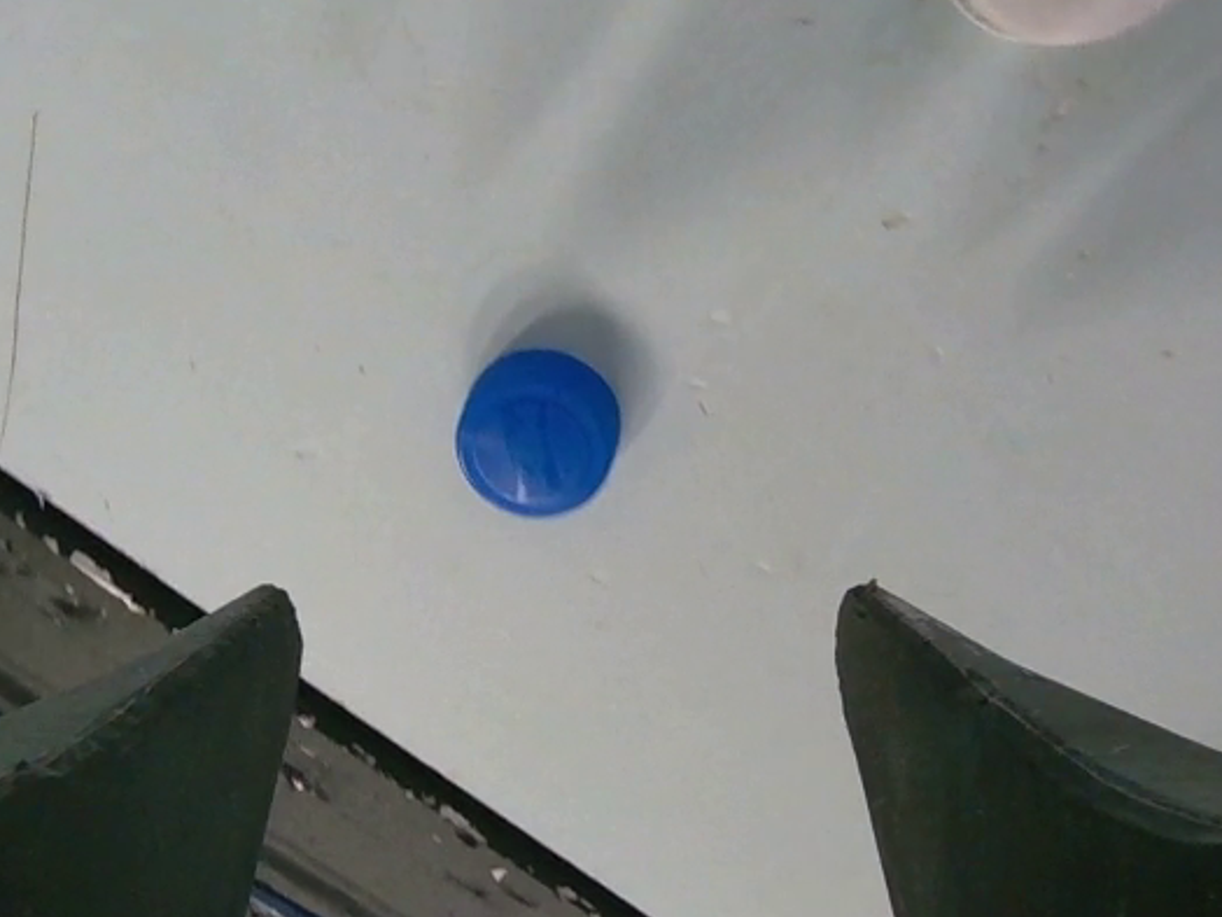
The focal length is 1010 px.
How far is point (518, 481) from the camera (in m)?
0.18
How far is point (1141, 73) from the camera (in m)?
0.15
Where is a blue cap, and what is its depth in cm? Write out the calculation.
Pixel: (542, 407)
Opposite edges: (512, 512), (564, 355)
Size in pixels = sqrt((564 - 512)^2 + (512 - 355)^2) = 165 px
Physical size ≈ 3.1 cm
Depth = focal length * physical size / size in pixels = 1010 * 3.1 / 165 = 19.0 cm
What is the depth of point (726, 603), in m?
0.21
